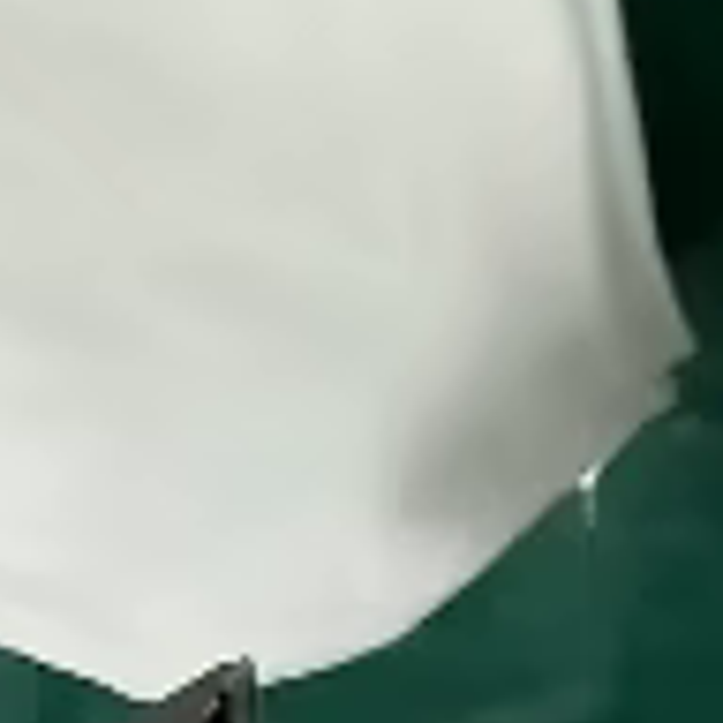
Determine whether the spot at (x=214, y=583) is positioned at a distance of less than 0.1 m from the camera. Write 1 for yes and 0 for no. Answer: 0
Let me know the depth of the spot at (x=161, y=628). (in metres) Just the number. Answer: 0.232
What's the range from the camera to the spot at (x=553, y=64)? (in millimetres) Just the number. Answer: 155
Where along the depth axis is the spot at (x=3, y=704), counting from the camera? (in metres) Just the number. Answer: 0.260
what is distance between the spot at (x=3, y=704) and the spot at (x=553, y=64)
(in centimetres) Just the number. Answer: 14.9
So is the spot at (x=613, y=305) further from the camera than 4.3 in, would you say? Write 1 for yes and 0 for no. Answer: 1
